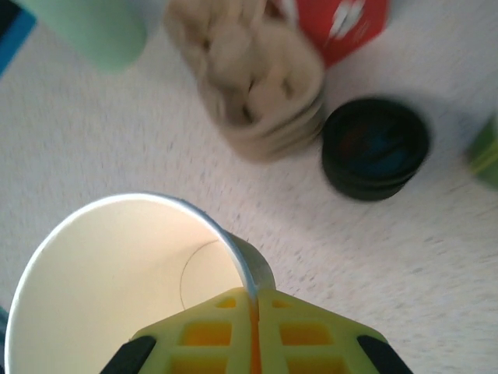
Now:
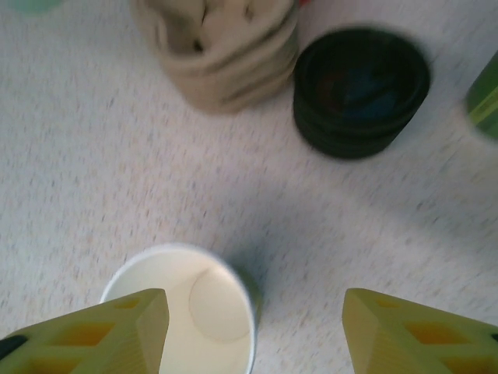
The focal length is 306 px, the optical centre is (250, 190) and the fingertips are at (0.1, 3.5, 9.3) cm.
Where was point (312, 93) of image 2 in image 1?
[335, 149]
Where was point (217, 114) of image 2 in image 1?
[258, 162]
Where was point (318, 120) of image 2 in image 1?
[340, 173]
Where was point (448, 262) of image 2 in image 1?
[452, 290]
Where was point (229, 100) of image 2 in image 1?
[269, 155]
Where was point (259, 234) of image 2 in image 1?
[292, 259]
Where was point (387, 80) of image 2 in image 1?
[398, 140]
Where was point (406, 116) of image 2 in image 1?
[410, 173]
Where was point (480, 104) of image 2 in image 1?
[480, 157]
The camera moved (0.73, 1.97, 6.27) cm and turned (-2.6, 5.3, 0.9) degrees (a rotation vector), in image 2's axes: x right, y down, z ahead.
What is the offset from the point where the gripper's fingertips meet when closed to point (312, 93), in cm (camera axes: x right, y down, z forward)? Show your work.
Match in image 1: (335, 149)
Lens distortion: small
With the camera's turn undone = (335, 149) rotated by (2.6, -5.3, -0.9) degrees = (305, 135)
Disparity in y = 135 − 93 = 42 px
Pixels from centre = 135 − 190 = -55 px
Depth = (focal length × move down − pixels from centre × move ahead) ÷ disparity = (306 × 1.97 − (-55) × 6.27) ÷ 42 = (602.82 − (-344.85)) ÷ 42 = 947.67 ÷ 42 = 22.6 cm
Right of the camera = (x − centre x) × depth ÷ focal length = (312 − 250) × 22.6 ÷ 306 = 4.6 cm
Down from the camera = (y − centre y) × depth ÷ focal length = (93 − 190) × 22.6 ÷ 306 = -7.2 cm
From the fingertips = (right, down, depth) − fingertips = (4.6, -7.2, 22.6) − (0.1, 3.5, 9.3) = (4.5, -10.7, 13.3) cm
Would closing now pinch that exact spot? no
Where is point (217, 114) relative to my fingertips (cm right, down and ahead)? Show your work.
Match in image 1: (258, 162)
Lens distortion: small
With the camera's turn undone = (258, 162) rotated by (2.6, -5.3, -0.9) degrees = (229, 148)
Disparity in y = 148 − 114 = 34 px
Pixels from centre = 148 − 190 = -42 px
Depth = (focal length × move down − pixels from centre × move ahead) ÷ disparity = (306 × 1.97 − (-42) × 6.27) ÷ 34 = (602.82 − (-263.34)) ÷ 34 = 866.16 ÷ 34 = 25.5 cm
Right of the camera = (x − centre x) × depth ÷ focal length = (217 − 250) × 25.5 ÷ 306 = -2.8 cm
Down from the camera = (y − centre y) × depth ÷ focal length = (114 − 190) × 25.5 ÷ 306 = -6.3 cm
From the fingertips = (right, down, depth) − fingertips = (-2.8, -6.3, 25.5) − (0.1, 3.5, 9.3) = (-2.9, -9.8, 16.2) cm
Would closing now pinch that exact spot? no
